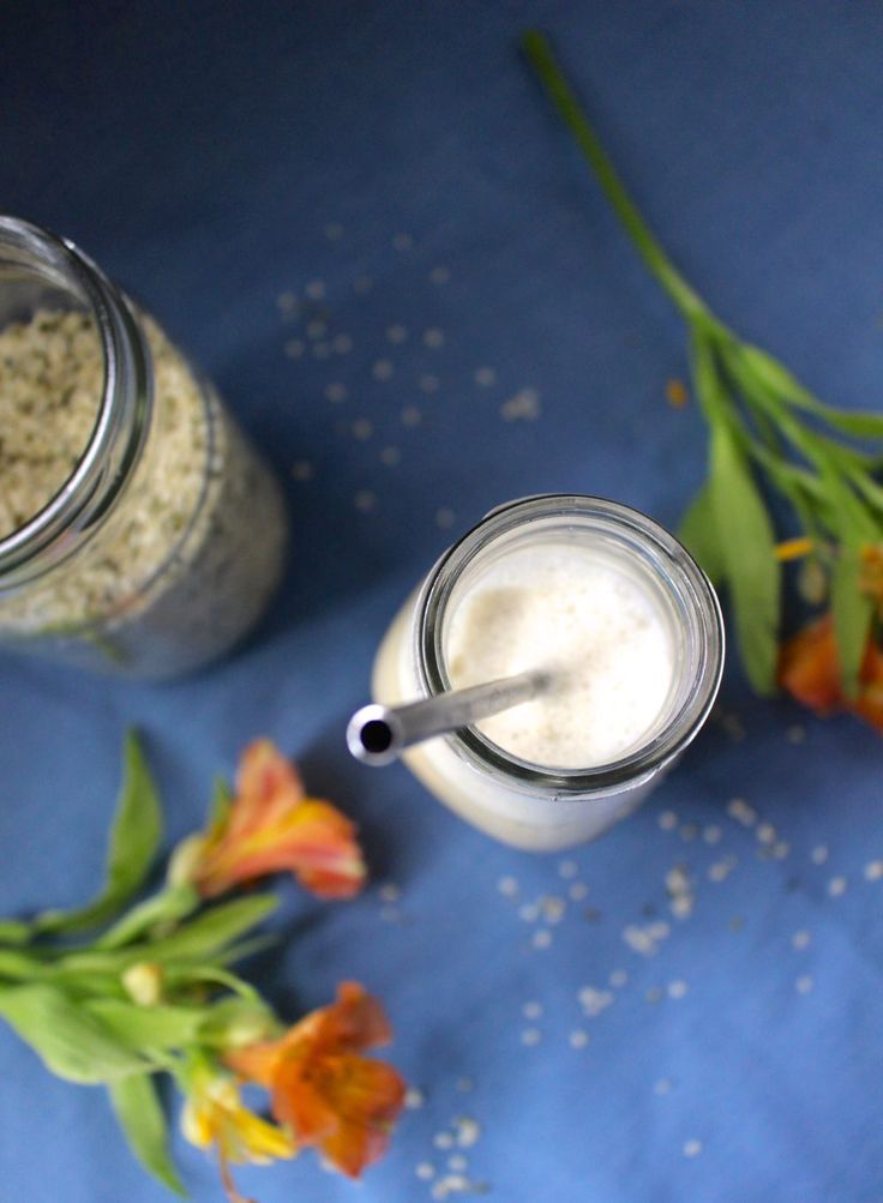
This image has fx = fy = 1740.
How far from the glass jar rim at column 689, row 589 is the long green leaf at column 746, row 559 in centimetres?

~10.4cm

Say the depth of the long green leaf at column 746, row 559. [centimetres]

~52.0cm

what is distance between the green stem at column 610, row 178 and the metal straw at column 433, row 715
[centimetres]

~25.1cm

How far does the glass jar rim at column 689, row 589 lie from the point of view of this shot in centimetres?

~42.2cm

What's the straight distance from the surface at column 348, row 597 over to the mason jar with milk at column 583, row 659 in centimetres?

~13.2cm

